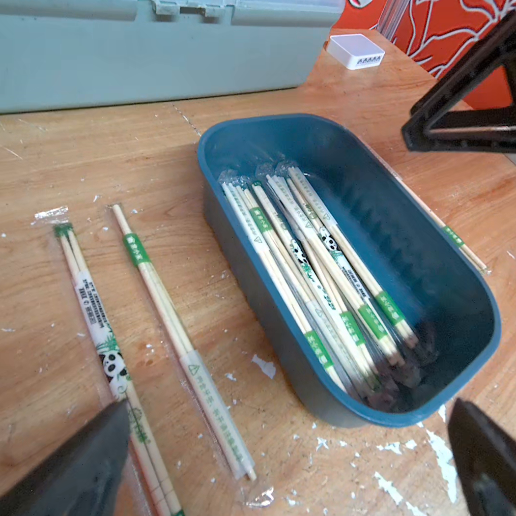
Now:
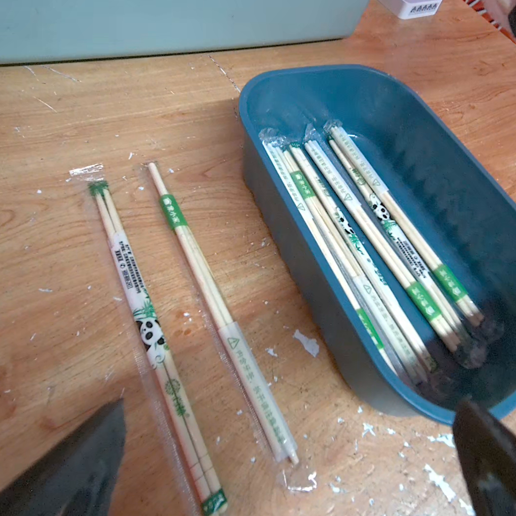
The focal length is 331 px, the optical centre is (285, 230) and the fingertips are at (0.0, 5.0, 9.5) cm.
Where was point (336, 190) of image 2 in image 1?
[291, 224]
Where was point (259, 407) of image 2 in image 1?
[218, 428]
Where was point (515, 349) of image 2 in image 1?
[447, 359]
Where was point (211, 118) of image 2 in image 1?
[173, 161]
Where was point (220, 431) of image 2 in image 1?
[181, 455]
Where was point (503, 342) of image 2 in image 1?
[439, 354]
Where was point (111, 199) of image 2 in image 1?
[75, 240]
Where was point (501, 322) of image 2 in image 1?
[437, 336]
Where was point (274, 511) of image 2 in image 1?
out of view
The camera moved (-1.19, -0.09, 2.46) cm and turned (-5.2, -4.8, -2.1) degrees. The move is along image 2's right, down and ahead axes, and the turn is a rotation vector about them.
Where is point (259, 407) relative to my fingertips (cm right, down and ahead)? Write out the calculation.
Match in image 1: (218, 428)
Lens distortion: small, but non-square pixels can throw off triangulation
Depth ≈ 18.2 cm
Right of the camera ≈ -1.4 cm
Down from the camera ≈ 9.1 cm
From the fingertips = (right, down, depth) − fingertips = (-1.4, 9.1, 18.2) − (0.0, 5.0, 9.5) = (-1.4, 4.1, 8.7) cm
Between the fingers? no
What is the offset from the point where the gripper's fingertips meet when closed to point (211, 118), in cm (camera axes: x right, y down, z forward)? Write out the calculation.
Match in image 1: (173, 161)
Lens distortion: small
Corrected for the turn = (173, 161) rotated by (5.2, 4.8, 2.1) degrees = (204, 127)
Shift in y = 127 − 118 = 9 px, too small to triangulate
Depth ≈ 29.7 cm
Right of the camera ≈ -6.7 cm
Down from the camera ≈ -9.5 cm
From the fingertips = (right, down, depth) − fingertips = (-6.7, -9.5, 29.7) − (0.0, 5.0, 9.5) = (-6.7, -14.5, 20.2) cm
Between the fingers? no
